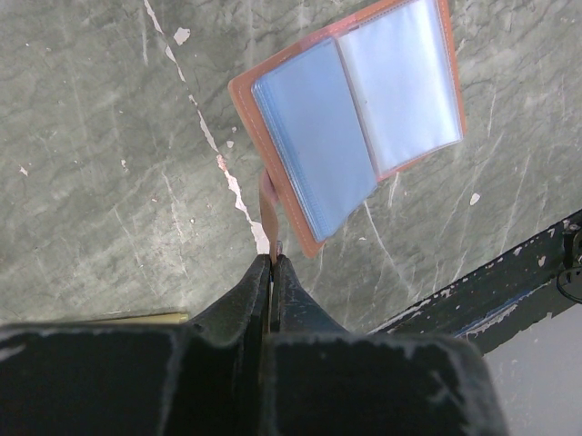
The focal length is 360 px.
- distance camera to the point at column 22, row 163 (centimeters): 17.7
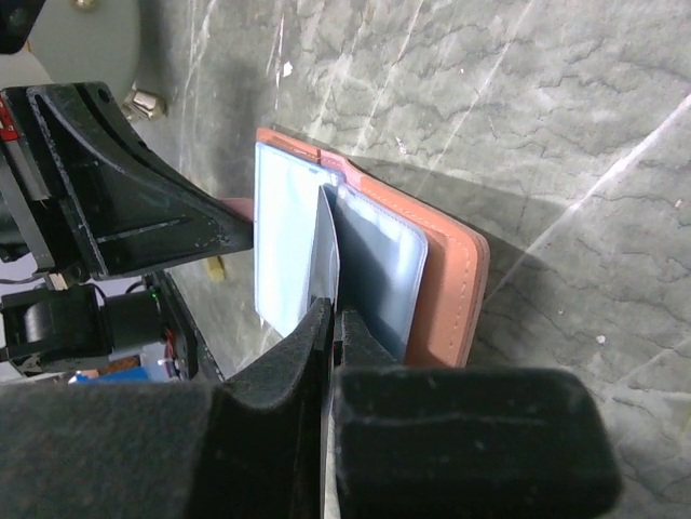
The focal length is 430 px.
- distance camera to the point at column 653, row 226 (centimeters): 8.2
